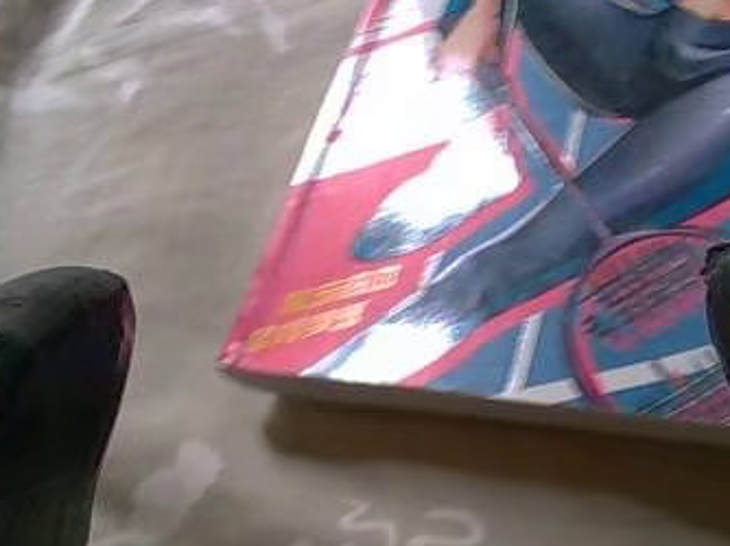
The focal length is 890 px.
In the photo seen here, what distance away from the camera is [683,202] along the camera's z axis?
0.528 feet

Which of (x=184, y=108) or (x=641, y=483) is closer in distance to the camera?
(x=641, y=483)

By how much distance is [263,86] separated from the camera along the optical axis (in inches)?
10.49

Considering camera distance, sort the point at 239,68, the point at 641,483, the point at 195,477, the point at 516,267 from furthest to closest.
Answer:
the point at 239,68 → the point at 195,477 → the point at 516,267 → the point at 641,483

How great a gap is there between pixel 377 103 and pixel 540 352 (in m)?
0.088

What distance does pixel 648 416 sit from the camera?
144 millimetres

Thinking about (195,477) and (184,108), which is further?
(184,108)

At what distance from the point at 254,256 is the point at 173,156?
2.31 inches

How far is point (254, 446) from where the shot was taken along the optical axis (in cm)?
19.4

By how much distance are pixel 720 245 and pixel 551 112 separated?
5.3 centimetres

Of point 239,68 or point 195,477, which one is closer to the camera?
point 195,477

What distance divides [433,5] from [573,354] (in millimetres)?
115

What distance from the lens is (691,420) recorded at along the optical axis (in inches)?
5.48

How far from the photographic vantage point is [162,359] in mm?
223

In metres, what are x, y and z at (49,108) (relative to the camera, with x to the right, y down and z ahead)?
(-0.112, -0.059, 0.315)

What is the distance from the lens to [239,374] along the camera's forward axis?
0.192 metres

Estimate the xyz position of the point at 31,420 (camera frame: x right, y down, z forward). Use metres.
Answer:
(-0.027, 0.012, 0.073)

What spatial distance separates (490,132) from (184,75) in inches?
5.20

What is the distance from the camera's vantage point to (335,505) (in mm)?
177

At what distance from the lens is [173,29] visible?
12.05 inches

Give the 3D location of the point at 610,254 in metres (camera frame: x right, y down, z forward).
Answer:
(0.047, -0.003, 0.164)

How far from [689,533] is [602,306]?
0.042 meters

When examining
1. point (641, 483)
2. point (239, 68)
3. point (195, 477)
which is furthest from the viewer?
point (239, 68)
